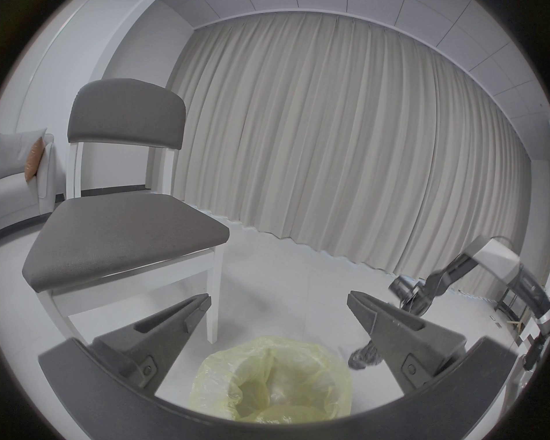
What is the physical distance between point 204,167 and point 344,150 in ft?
4.748

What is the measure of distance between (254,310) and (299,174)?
1141 millimetres

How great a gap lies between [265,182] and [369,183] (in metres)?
0.973

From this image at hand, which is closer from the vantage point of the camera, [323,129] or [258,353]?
[258,353]

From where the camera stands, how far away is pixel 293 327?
567 millimetres

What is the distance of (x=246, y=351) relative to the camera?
9.10 inches

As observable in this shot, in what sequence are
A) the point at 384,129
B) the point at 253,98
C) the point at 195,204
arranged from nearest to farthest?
the point at 384,129
the point at 253,98
the point at 195,204

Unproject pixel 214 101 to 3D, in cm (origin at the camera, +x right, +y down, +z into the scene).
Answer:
(-70.7, -138.4, 139.0)

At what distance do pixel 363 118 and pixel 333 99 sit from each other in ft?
1.089

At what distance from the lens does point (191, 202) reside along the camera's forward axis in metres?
1.705

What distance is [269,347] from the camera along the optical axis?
25.9 cm

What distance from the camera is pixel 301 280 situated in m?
0.924

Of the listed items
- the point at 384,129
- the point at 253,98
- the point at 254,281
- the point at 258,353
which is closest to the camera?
the point at 258,353

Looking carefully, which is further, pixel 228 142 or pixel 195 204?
pixel 195 204

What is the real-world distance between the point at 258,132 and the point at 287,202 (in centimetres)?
77.2

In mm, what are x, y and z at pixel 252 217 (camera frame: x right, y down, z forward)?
(-235, -24, 1552)

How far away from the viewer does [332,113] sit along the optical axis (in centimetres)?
113.9

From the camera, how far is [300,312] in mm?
662

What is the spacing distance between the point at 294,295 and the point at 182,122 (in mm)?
949

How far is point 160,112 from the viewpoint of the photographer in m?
0.334

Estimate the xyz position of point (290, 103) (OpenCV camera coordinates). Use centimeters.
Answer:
(14.9, -110.8, 120.7)

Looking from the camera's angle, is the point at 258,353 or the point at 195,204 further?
the point at 195,204
